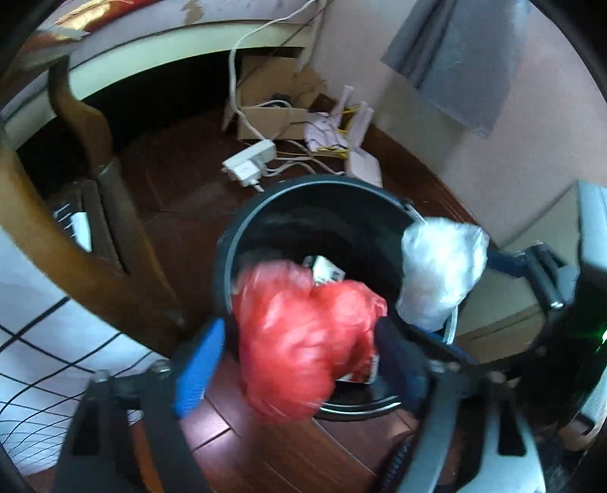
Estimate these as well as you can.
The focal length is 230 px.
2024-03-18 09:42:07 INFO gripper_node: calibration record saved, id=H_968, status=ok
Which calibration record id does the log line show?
H_968

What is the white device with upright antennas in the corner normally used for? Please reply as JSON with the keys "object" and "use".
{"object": "router", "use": "providing a wireless internet connection"}

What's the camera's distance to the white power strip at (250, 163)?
The depth is 496 millimeters.

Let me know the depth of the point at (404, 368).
It's roughly 78 millimeters from the lens.

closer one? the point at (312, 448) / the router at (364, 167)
The point at (312, 448) is nearer.

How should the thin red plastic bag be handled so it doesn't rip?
Grip it gently, without yanking

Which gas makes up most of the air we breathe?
Nitrogen

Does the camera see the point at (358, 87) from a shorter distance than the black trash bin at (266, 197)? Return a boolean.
false

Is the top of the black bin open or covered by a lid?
Open

